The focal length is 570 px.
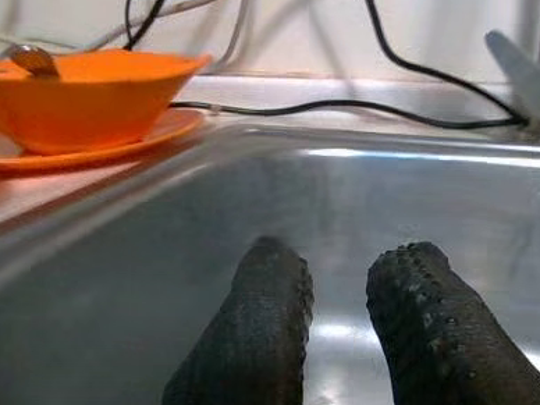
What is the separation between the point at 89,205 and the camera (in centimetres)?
31.0

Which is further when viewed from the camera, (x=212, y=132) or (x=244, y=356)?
(x=212, y=132)

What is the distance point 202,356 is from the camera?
0.068 meters

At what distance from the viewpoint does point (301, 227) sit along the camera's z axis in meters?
0.433

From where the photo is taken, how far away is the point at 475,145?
1.331 ft

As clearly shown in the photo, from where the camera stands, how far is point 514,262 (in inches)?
15.76

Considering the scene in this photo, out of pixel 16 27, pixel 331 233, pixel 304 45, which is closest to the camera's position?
pixel 331 233

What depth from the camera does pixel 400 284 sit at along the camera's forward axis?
0.289 ft

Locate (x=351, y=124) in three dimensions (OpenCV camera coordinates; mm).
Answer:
(72, -69, 487)

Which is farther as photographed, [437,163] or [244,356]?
[437,163]

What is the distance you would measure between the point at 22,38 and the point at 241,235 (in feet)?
1.347

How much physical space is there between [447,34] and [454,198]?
0.539 feet

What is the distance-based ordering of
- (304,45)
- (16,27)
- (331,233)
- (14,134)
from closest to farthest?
(14,134) → (331,233) → (304,45) → (16,27)

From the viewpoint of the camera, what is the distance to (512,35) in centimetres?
46.1

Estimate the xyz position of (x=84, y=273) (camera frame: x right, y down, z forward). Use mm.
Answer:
(-92, 35, 281)

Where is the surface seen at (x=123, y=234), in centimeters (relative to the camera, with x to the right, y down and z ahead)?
(-8.2, 1.8, 31.4)

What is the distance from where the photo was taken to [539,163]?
1.255 feet

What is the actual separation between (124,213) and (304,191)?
15.5cm

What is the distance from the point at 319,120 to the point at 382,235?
133mm

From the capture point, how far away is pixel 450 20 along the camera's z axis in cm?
47.7
